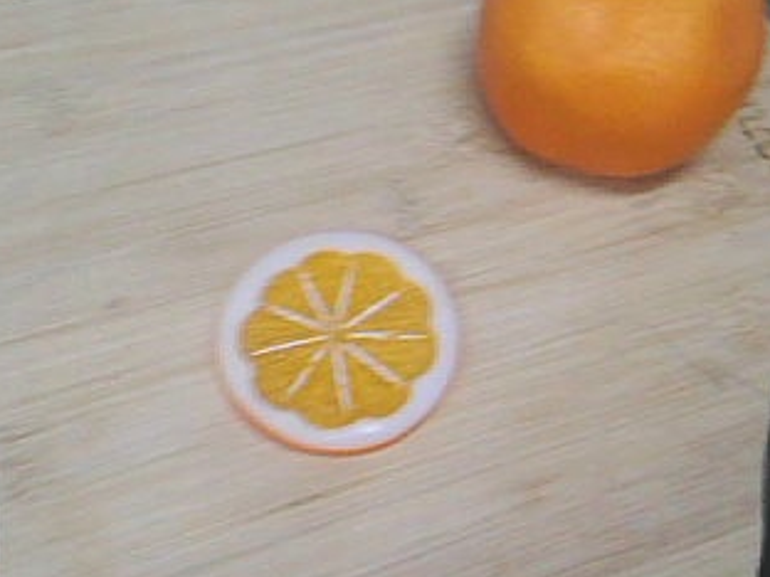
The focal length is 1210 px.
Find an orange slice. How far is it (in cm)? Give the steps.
Position in the image: (339, 324)
Edges: (218, 342), (457, 342)
Apparent size = 457 - 218 = 239 px
Real size ≈ 5.6 cm
Depth = focal length × real size / apparent size = 1210 × 5.6 / 239 = 28.4 cm
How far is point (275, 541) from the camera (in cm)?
25.8
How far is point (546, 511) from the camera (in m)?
0.27
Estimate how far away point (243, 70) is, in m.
0.33
